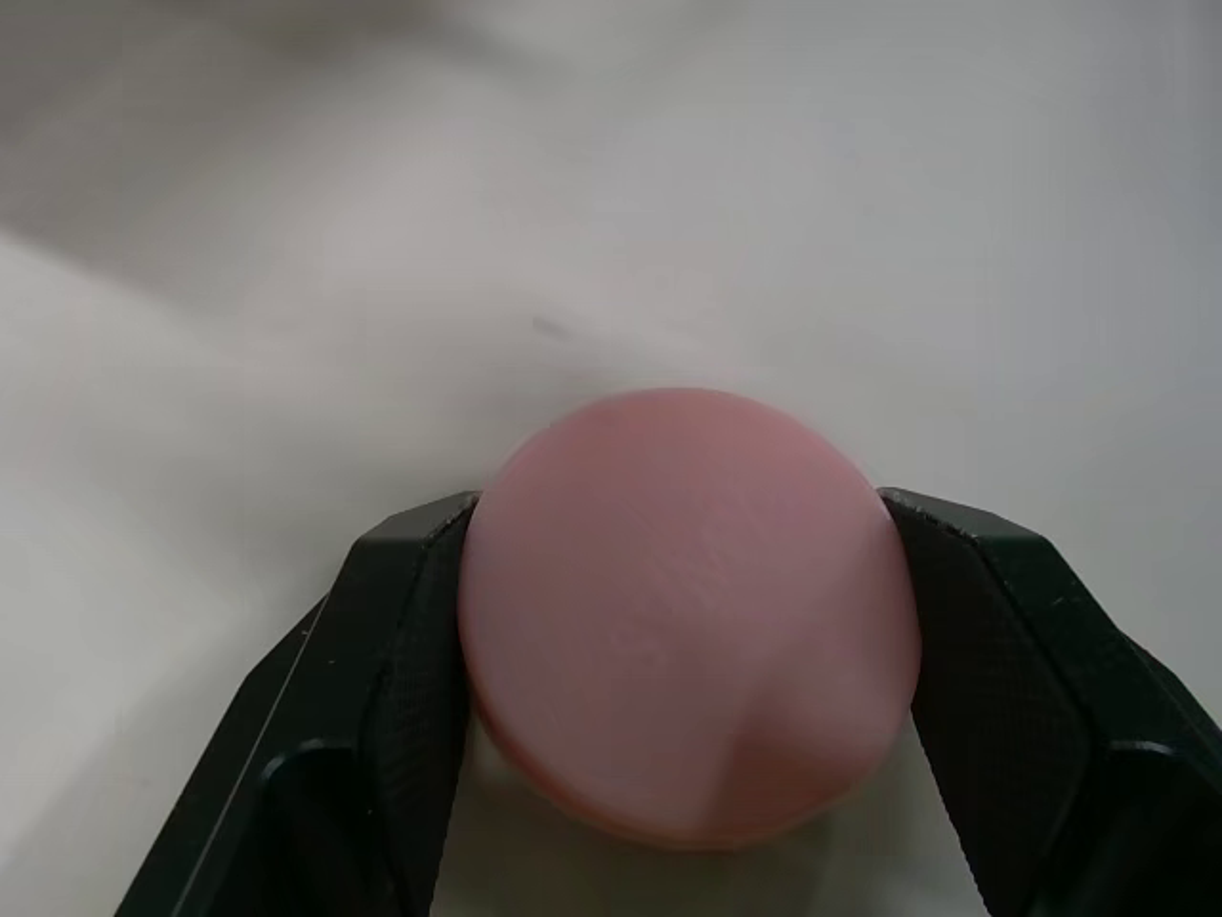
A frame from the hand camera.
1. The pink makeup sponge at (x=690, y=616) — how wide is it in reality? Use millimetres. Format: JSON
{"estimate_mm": 48}
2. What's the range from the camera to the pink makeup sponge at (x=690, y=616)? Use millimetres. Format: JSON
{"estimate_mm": 77}
